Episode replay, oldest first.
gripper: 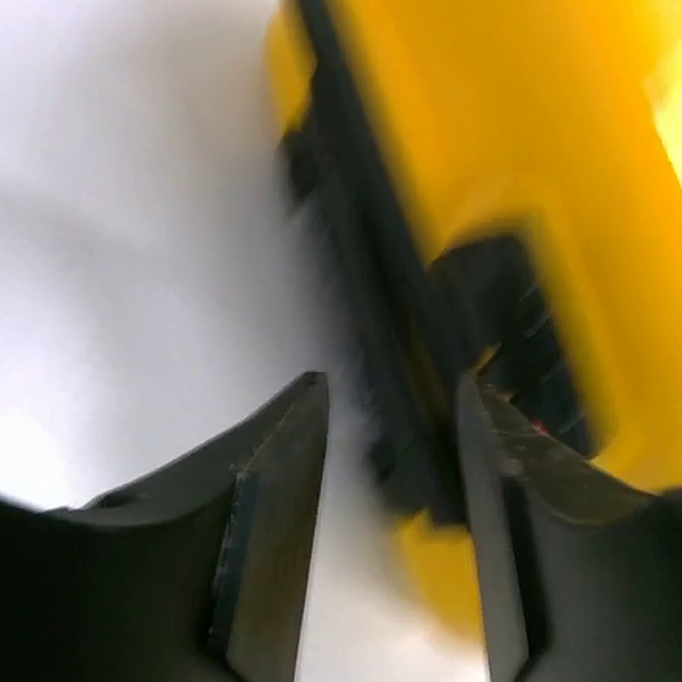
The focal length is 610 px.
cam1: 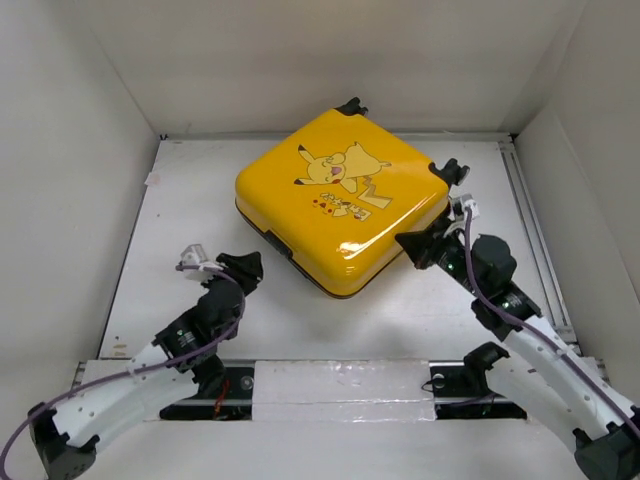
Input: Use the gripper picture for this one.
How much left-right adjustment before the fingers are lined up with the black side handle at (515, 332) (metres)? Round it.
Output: right 0.04 m
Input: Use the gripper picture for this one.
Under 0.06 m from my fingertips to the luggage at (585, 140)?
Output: no
